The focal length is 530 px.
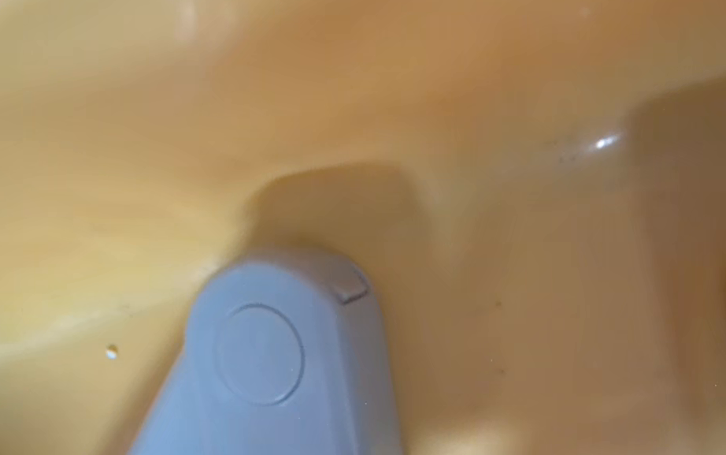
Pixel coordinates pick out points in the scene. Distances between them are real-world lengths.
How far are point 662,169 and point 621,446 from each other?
0.162 ft

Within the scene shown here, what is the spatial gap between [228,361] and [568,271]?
64 mm

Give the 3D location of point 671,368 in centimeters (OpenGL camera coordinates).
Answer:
(5.8, -2.5, -9.4)

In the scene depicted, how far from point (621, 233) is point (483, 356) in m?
0.03

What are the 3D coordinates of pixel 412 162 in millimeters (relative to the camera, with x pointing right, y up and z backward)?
(9, 10, -100)

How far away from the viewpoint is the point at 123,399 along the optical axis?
127 millimetres

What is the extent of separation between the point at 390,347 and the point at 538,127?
0.158 ft

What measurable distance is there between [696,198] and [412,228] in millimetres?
52

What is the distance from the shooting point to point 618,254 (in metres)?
0.10

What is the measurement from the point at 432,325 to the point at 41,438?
0.10 meters

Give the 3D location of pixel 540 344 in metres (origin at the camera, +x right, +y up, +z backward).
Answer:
(0.035, -0.022, -0.100)

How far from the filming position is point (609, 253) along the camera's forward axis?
97 mm

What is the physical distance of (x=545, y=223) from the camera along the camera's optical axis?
100mm

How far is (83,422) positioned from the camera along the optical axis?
5.13 inches

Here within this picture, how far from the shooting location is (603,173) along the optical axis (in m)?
0.10

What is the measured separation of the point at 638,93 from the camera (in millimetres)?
93

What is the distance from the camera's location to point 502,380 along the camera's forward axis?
0.10m

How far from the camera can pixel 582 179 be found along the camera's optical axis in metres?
0.10
